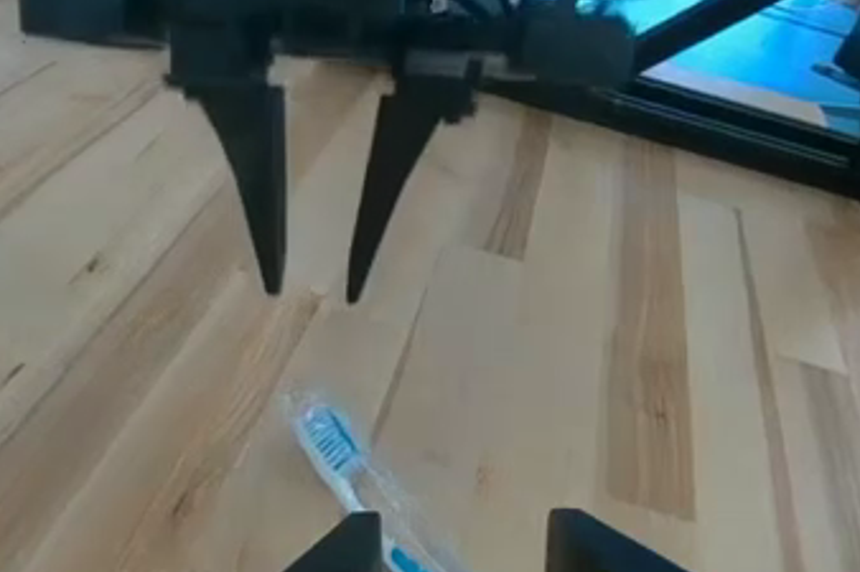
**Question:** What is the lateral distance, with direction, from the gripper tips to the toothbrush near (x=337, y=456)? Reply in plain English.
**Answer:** The lateral move that lines the hand up with the toothbrush near (x=337, y=456) is 3.3 centimetres left.

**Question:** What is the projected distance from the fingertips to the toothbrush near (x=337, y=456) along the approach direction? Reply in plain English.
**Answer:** Looking down the gripper's axis, the fingertips are behind the toothbrush near (x=337, y=456) by 18.4 centimetres.

